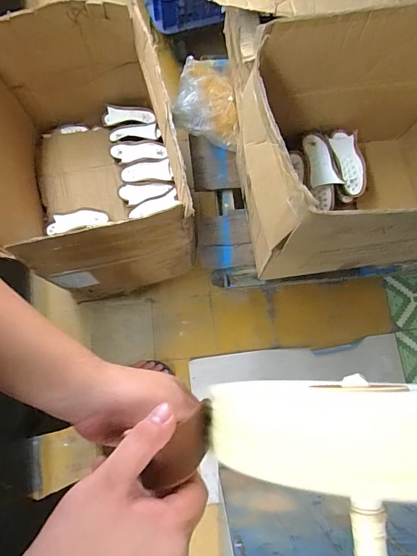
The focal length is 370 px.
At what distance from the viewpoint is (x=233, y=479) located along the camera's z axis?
1007mm

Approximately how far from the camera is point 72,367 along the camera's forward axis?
33.1cm

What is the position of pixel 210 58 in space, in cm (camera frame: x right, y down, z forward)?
(0.6, -70.6, 120.7)

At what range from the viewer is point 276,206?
701 millimetres

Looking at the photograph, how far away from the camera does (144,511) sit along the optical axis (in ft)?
0.870

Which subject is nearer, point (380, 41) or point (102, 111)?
point (380, 41)

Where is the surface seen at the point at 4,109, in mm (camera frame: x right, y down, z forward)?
(-607, -500, 1113)

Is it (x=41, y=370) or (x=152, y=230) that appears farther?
(x=152, y=230)

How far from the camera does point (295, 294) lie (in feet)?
4.555

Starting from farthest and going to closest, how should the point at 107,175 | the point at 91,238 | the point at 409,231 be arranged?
the point at 107,175
the point at 91,238
the point at 409,231

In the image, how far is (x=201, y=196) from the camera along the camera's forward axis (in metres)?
1.098

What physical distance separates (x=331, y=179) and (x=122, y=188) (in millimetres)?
683

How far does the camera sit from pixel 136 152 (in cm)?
129.8

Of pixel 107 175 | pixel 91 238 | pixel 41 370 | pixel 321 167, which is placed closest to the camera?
pixel 41 370

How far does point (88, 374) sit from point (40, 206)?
3.637 ft

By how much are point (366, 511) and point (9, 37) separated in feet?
4.160

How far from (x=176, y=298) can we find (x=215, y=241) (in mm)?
351

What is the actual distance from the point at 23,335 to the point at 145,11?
1.567m

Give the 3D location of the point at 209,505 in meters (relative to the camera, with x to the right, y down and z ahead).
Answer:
(0.004, 0.716, 1.180)

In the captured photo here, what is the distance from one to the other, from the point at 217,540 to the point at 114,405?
1076 millimetres

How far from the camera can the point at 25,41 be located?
1.035 m

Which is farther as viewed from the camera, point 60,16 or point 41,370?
point 60,16

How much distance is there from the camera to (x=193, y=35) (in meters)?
1.423
